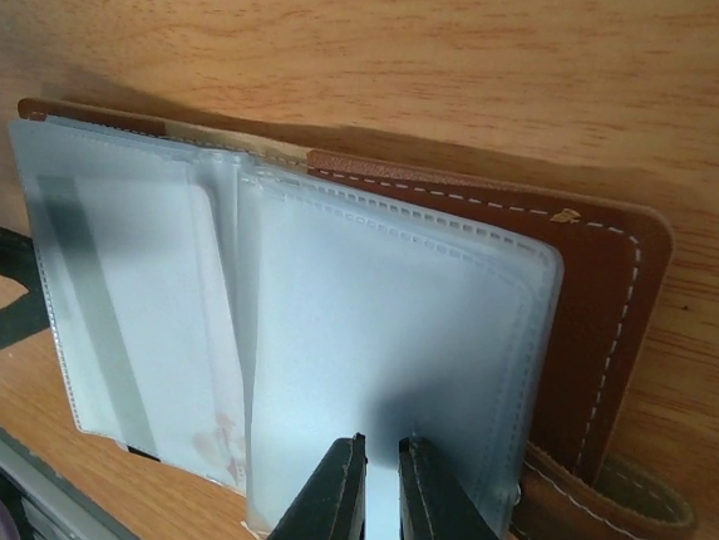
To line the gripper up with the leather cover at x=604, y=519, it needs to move 3 centimeters to the right.
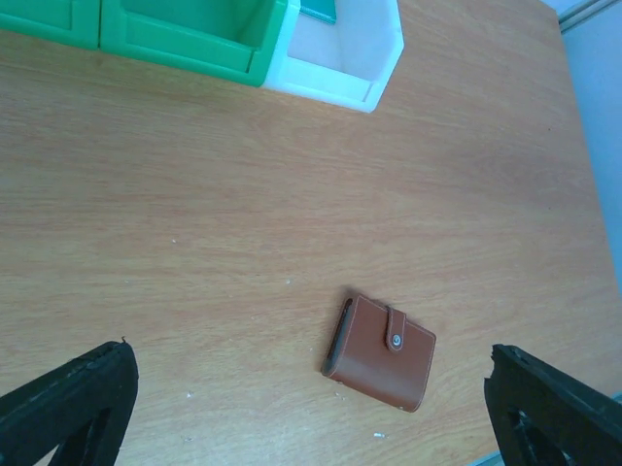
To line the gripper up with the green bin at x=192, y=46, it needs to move 9 centimeters to the left.
